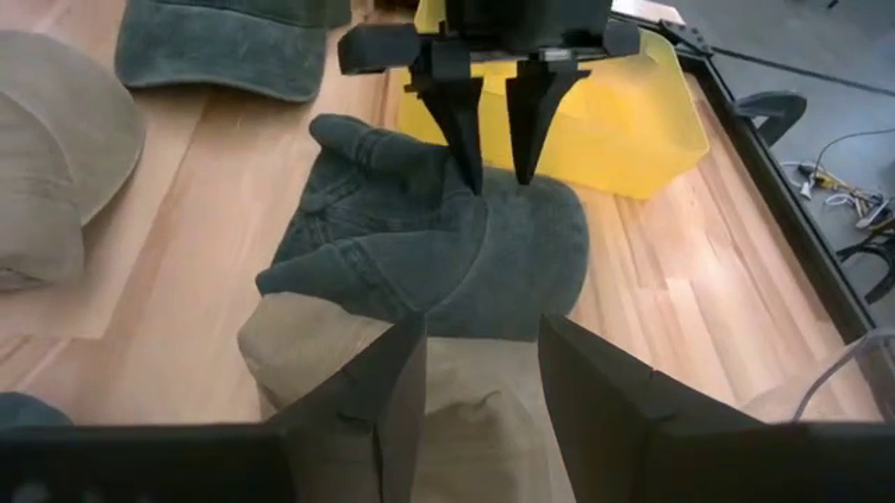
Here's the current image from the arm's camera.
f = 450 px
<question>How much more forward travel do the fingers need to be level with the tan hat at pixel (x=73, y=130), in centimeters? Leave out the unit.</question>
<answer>18</answer>
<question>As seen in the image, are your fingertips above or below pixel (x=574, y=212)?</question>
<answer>Below</answer>
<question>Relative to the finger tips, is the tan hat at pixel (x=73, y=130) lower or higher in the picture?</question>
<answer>Higher</answer>
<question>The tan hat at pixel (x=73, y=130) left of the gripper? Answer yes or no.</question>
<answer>Yes</answer>
